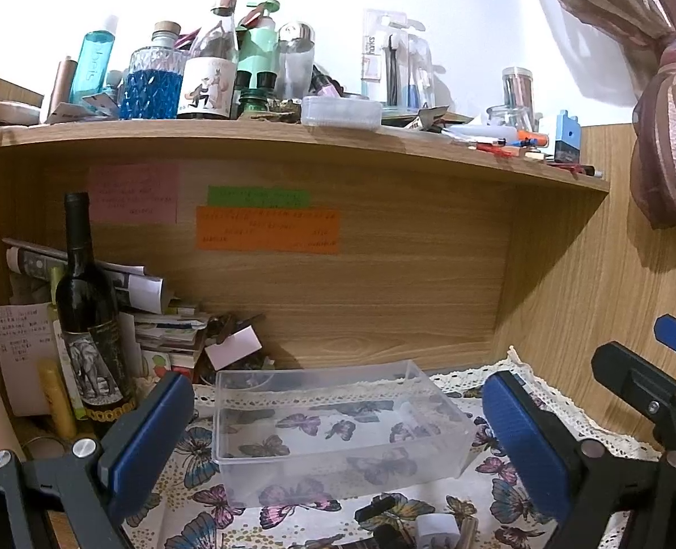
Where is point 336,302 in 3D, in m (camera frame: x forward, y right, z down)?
(0.540, -0.003, 0.044)

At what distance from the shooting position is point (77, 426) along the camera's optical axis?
32.0cm

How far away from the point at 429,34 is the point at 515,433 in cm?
61.5

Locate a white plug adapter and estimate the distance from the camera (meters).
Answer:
[438,532], 0.220 meters

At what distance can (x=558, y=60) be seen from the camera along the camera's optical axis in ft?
1.47

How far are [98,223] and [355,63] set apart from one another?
1.505 ft

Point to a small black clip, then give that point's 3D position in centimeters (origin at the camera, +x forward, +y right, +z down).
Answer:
(375, 506), at (27.8, 3.6, 22.3)

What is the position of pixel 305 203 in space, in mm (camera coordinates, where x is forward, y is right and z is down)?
(491, -46, -102)

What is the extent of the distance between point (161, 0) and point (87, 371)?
536 mm

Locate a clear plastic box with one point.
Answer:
[338,438]

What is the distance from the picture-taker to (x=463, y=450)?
0.32 m

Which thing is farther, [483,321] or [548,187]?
[483,321]

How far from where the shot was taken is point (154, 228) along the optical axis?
1.469ft

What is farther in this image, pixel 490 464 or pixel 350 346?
pixel 350 346

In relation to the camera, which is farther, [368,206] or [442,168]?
[368,206]

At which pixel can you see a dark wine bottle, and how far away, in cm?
(92, 327), 27.9 cm

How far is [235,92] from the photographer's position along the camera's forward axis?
32.0 centimetres

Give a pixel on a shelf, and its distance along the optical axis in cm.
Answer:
(281, 144), 27.7 cm

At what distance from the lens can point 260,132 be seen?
0.837ft

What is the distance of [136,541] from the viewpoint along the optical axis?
0.645ft

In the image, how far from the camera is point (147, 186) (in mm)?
430

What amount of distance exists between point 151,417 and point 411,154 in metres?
0.28
